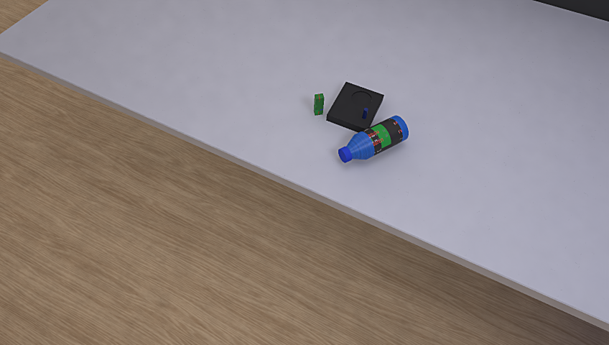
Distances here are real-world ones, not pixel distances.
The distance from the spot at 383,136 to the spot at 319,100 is 15.6 cm.
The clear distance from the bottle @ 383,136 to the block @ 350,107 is 0.7 cm.
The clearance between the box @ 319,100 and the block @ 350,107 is 1.3 cm.
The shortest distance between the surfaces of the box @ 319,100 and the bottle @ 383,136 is 10.0 cm.
